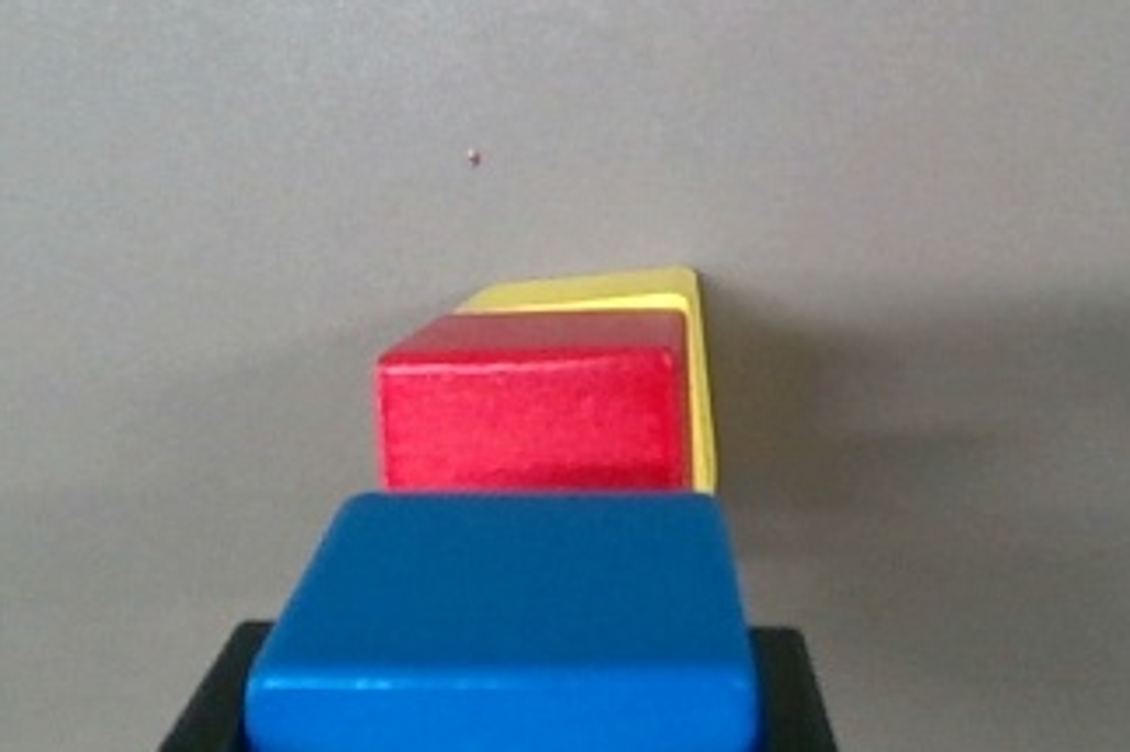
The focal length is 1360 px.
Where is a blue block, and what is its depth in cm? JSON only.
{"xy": [505, 687], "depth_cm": 13.0}
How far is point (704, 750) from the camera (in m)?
0.13
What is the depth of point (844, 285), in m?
0.31
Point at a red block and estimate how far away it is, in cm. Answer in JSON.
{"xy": [495, 400], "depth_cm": 21.6}
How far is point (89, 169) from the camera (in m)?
0.33
